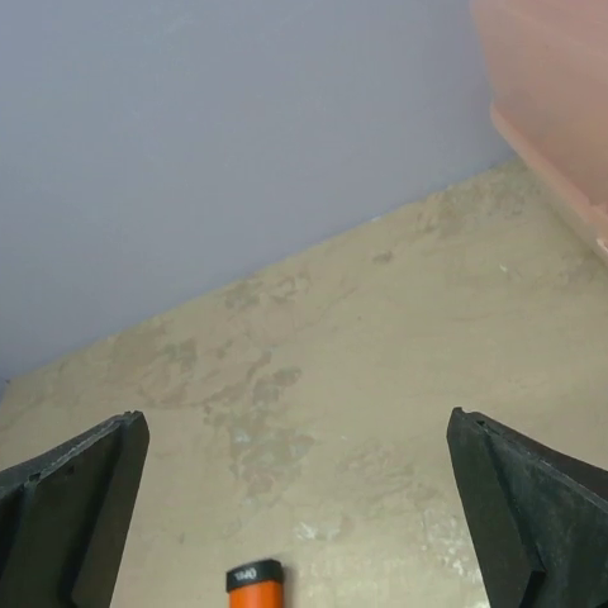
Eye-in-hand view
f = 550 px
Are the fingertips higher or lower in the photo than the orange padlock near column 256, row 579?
The fingertips are higher in the photo.
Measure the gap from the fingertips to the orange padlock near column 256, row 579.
Close to 326 mm.
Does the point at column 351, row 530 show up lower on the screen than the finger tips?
Yes.
